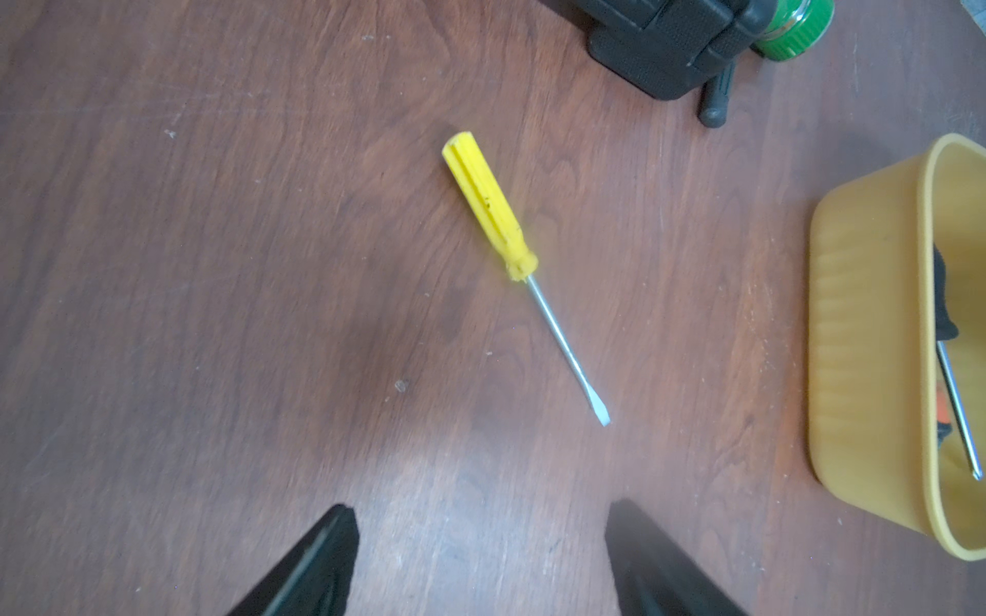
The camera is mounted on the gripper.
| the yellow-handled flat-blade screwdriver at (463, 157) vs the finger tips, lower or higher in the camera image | higher |
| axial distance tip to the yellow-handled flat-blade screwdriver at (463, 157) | 11.0 centimeters |
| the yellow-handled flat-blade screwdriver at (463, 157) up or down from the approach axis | up |
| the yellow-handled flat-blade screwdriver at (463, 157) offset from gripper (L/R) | 1.0 centimeters left |
